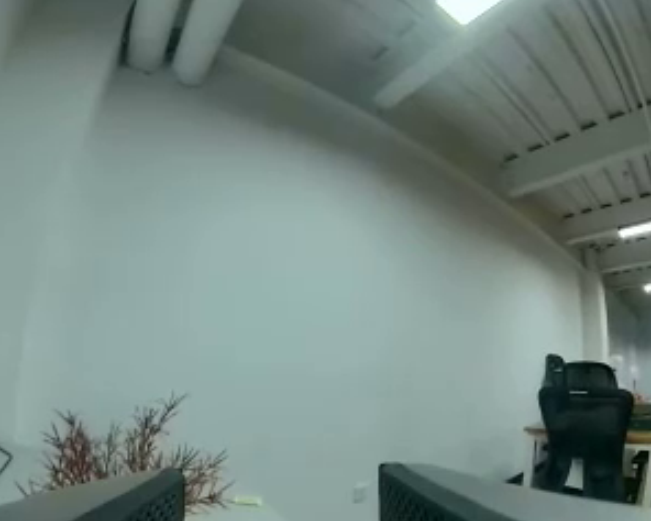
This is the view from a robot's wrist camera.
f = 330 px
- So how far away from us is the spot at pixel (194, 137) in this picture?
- Maybe 138.7 cm.
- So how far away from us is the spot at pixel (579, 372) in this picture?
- Maybe 147.2 cm.
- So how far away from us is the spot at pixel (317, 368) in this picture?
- Maybe 152.1 cm.
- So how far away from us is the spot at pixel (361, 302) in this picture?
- Maybe 175.2 cm.
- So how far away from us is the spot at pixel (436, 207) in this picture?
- Maybe 231.0 cm.
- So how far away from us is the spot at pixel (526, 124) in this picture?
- Maybe 241.1 cm.
